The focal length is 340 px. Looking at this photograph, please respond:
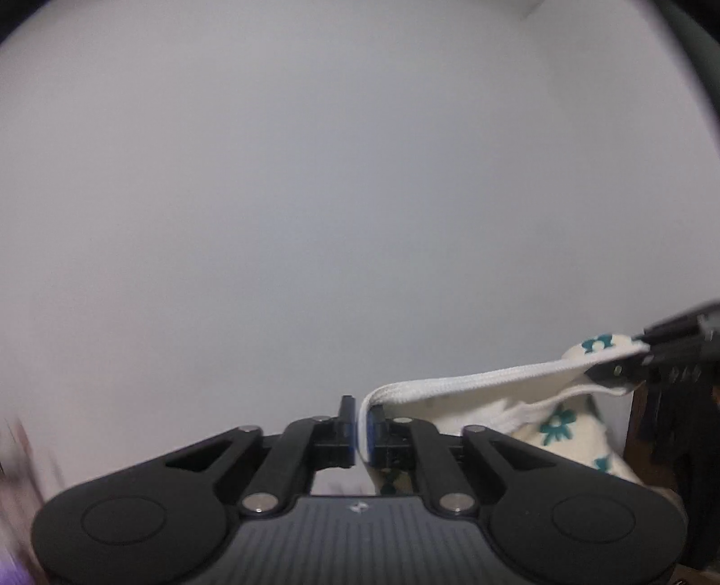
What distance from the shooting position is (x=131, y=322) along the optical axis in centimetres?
55.7

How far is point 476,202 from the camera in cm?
75.8

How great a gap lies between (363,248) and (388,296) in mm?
116

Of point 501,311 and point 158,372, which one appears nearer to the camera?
point 158,372

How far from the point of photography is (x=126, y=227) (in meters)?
0.534

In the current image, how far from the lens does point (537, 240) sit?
2.732ft

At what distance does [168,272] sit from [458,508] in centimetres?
66.9

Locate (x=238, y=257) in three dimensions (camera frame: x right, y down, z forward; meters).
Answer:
(-0.244, -0.127, 0.612)

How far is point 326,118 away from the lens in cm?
62.7

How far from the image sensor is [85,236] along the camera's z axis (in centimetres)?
50.5

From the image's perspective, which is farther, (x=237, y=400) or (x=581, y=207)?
(x=581, y=207)

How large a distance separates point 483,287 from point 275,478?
79.3 cm

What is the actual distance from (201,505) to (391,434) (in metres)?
0.064

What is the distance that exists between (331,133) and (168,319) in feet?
1.688

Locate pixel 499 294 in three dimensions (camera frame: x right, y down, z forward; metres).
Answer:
(0.347, -0.071, 0.803)

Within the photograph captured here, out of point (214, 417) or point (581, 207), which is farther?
point (581, 207)

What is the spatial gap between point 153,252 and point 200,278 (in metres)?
0.118

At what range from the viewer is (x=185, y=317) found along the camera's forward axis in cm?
59.1

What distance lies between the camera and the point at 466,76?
0.717 metres

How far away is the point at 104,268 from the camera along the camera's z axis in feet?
1.733

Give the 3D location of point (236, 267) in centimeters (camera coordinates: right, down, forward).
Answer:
(-24.9, -10.7, 61.2)
